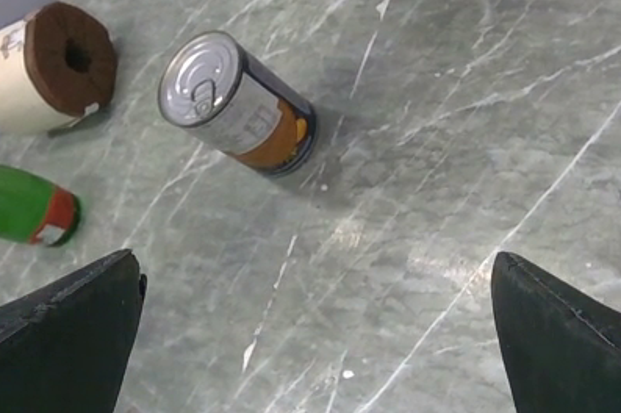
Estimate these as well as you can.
What gripper opening do I need for the small metal can? Roughly is fine.

My estimate is 7 cm.

Please, the length of the small metal can? Roughly is fine.

About 12 cm.

In this picture, how far from the camera is the small metal can? Roughly is fine.

I'd estimate 41 cm.

